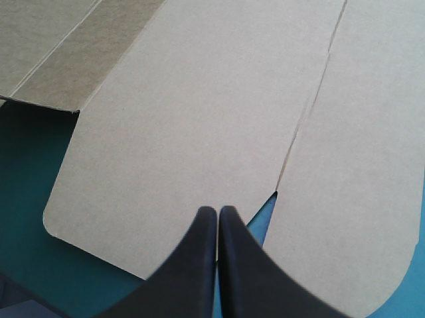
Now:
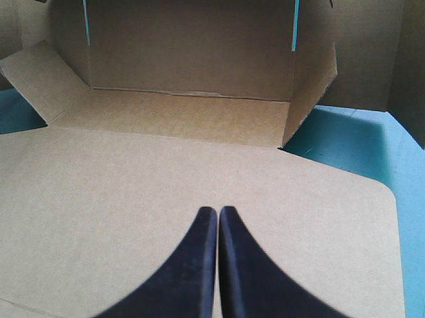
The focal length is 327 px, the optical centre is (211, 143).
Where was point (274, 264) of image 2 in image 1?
on the gripper
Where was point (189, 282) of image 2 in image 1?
on the gripper
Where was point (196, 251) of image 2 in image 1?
on the gripper
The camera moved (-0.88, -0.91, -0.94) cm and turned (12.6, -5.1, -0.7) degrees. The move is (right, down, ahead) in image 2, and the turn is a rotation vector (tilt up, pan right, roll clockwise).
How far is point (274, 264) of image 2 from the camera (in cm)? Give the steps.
Match in image 1: it moves with the camera, so can't triangulate
Depth ≈ 8.2 cm
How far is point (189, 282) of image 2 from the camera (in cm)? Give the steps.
Match in image 1: it moves with the camera, so can't triangulate
Depth ≈ 7.2 cm
